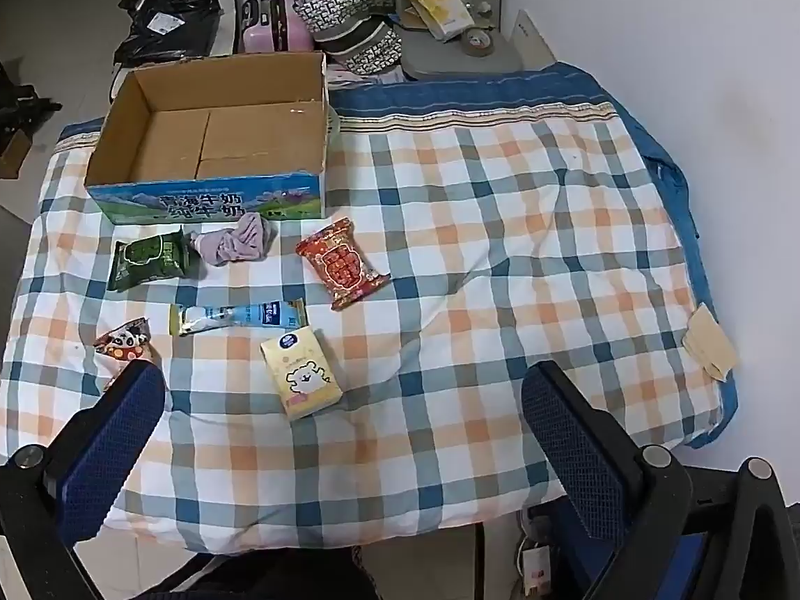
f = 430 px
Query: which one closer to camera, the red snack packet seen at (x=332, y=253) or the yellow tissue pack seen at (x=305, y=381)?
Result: yellow tissue pack
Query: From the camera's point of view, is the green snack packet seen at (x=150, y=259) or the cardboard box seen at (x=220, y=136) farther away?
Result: cardboard box
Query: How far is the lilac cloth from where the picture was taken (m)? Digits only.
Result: 0.549
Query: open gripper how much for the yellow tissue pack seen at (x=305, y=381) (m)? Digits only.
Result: 0.064
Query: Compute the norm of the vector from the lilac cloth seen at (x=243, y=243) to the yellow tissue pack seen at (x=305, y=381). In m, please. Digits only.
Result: 0.201
